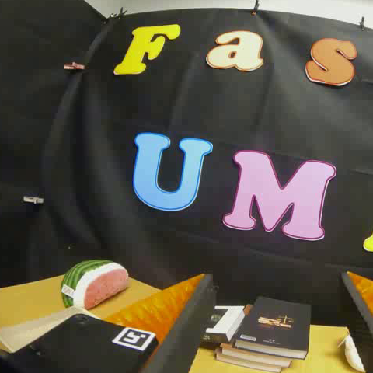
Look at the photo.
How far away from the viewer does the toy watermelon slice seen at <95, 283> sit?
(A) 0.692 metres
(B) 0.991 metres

A

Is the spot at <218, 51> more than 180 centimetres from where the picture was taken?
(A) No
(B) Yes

A

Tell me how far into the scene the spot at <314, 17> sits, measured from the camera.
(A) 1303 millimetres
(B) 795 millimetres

B

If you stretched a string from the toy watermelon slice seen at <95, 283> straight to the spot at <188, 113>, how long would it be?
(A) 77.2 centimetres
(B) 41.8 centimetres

A

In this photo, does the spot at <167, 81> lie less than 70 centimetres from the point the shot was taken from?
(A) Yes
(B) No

B

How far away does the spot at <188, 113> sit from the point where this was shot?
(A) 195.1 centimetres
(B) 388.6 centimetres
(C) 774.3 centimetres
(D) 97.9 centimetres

D

